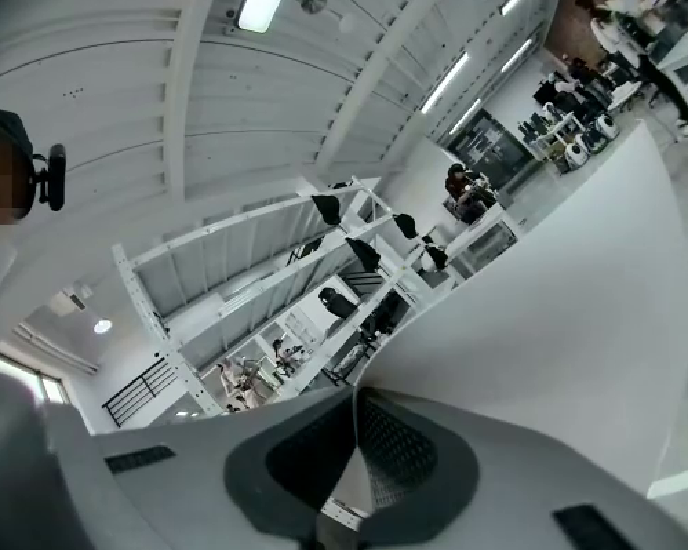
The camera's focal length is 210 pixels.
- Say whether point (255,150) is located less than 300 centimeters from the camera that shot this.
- Yep
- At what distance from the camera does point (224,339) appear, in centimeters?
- It's 105.7 centimeters away.
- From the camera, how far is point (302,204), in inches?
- Depth: 57.1 inches.
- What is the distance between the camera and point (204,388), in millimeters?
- I'd estimate 592 millimeters.
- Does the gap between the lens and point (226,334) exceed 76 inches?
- Nope
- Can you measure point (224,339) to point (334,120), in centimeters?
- Around 258.5 centimeters.
